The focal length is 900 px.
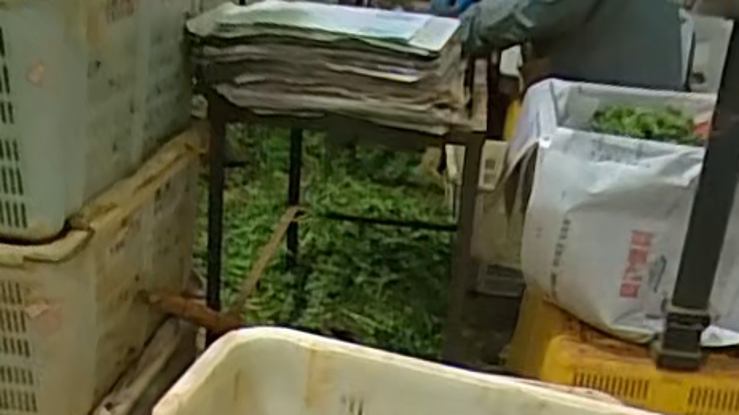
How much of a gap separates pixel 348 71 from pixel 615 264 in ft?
1.936

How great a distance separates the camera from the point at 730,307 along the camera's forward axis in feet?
5.284

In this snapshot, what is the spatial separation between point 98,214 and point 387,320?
1162 mm

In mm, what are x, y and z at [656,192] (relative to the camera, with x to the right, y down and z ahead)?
(494, -26, 1564)

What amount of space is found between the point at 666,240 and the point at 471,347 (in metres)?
1.011

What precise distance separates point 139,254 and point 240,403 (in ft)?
1.731

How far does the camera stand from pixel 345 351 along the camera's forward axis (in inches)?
39.39

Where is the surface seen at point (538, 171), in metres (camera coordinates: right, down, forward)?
(0.300, -0.063, 1.607)

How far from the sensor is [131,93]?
1417 mm

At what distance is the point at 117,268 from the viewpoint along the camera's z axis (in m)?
1.400

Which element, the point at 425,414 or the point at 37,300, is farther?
the point at 37,300

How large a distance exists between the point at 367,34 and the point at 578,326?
0.662 m

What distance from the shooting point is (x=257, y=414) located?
40.54 inches

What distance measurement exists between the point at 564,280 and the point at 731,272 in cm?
28.6

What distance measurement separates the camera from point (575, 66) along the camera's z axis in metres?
2.485

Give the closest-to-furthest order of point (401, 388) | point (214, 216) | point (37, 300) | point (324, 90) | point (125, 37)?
point (401, 388)
point (37, 300)
point (125, 37)
point (324, 90)
point (214, 216)

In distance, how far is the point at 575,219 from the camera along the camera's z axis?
1.566m

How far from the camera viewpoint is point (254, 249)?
270.3 cm

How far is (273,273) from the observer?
101.31 inches

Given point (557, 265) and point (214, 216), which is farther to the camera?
point (214, 216)

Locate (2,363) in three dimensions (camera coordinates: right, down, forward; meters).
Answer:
(-0.543, 0.230, 1.298)

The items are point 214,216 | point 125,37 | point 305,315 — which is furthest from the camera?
point 305,315

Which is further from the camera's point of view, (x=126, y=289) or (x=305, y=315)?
(x=305, y=315)
